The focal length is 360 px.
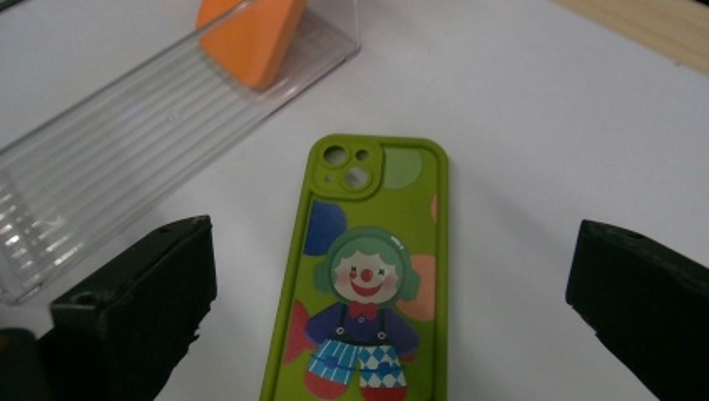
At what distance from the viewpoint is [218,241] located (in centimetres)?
19.5

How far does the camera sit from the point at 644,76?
0.218 metres

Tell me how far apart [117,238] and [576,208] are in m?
0.246

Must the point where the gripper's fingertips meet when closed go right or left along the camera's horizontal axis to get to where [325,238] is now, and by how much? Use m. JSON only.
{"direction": "left", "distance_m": 0.023}

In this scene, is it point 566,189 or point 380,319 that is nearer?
point 380,319

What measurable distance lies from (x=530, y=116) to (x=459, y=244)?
9.3 centimetres

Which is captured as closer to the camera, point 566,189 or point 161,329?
point 161,329

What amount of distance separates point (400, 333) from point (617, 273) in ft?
0.318

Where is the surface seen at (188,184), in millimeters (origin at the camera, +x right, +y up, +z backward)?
(-98, 9, -213)

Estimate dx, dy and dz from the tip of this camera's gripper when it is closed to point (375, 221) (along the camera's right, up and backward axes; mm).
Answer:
(1, -4, -68)

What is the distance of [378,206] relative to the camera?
7.24 inches

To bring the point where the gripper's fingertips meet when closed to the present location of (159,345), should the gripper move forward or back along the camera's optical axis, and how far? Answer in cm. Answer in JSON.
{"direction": "back", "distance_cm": 4.8}

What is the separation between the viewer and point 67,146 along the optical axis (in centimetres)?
23.3

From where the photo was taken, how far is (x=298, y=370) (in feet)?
0.502

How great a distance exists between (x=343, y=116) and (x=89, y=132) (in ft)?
0.550

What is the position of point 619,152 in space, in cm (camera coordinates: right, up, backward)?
(14.4, 2.6, -19.7)

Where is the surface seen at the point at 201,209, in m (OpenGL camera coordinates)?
(-0.086, -0.005, -0.204)

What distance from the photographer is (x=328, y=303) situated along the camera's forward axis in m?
0.164

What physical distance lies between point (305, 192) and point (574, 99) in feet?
0.553

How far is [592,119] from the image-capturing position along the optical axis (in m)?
0.208

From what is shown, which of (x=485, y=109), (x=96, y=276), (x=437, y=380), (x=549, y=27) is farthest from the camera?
(x=549, y=27)

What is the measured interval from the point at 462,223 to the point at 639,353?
0.383ft

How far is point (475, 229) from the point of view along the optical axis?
185mm

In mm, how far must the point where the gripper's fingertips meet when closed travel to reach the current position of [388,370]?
74

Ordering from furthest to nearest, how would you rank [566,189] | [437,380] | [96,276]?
[566,189] > [437,380] > [96,276]

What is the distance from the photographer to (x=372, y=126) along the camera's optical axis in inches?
8.65

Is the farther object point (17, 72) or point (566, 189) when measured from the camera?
point (17, 72)
